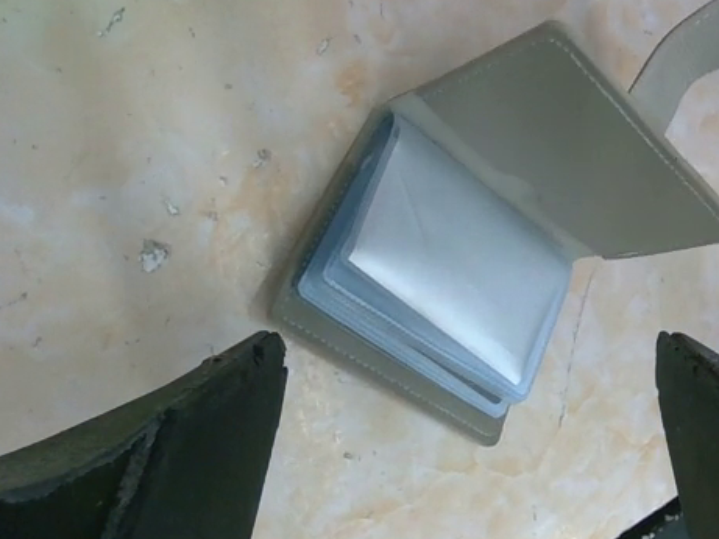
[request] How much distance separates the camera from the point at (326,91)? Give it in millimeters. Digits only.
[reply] 224
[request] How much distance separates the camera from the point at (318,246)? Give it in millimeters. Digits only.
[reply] 211
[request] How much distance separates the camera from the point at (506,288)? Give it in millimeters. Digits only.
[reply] 236
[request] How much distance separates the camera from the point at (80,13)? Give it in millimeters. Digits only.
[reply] 191
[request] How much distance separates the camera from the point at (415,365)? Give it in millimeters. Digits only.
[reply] 229
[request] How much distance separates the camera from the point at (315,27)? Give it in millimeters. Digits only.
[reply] 221
